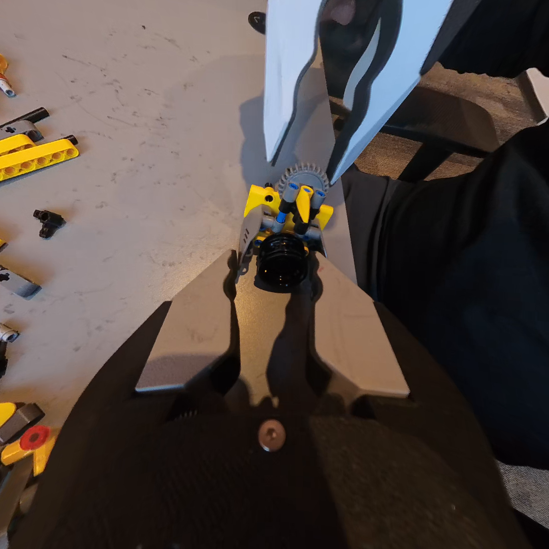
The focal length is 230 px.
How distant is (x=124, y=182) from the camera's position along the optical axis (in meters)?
0.15

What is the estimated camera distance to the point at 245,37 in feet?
0.75

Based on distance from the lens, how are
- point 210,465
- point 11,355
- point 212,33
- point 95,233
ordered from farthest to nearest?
1. point 212,33
2. point 95,233
3. point 11,355
4. point 210,465

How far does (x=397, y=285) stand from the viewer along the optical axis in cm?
25.5

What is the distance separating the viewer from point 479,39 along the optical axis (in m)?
0.23

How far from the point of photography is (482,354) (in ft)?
0.62

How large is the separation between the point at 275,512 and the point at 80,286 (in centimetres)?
14.7

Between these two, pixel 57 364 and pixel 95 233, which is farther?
pixel 95 233

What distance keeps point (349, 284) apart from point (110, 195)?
0.519 ft

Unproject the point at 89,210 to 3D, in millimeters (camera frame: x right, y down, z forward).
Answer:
(-116, -40, 144)

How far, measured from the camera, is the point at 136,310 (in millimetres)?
134

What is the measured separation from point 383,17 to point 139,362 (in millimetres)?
179

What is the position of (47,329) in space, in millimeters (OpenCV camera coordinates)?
(-119, 29, 121)

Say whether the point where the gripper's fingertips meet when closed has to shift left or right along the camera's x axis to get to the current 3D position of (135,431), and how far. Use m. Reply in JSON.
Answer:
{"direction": "left", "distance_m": 0.032}

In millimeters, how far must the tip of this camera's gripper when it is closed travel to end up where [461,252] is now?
171

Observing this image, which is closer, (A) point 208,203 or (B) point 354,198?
(A) point 208,203

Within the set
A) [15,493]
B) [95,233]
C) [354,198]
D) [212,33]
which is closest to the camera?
[15,493]

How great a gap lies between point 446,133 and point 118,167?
0.41 meters

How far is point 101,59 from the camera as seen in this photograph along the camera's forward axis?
0.584ft

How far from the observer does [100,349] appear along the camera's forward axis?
124 mm

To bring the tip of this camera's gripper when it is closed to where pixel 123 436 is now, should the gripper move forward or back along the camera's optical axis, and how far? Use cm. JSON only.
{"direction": "back", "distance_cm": 9.9}

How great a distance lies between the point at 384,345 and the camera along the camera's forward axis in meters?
0.07

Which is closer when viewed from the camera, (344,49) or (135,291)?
(135,291)

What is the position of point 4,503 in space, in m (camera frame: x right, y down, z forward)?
(-0.091, 0.078, 0.078)

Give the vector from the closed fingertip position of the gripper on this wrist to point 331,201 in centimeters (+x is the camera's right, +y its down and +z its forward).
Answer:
(4.9, -4.7, 4.3)

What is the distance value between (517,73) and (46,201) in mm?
458

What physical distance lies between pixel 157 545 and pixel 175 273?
0.13m
